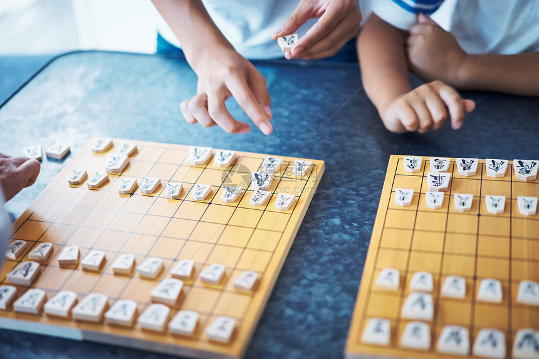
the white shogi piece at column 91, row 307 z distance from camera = 613 mm
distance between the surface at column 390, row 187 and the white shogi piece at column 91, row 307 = 303 mm
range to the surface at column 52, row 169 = 817 mm
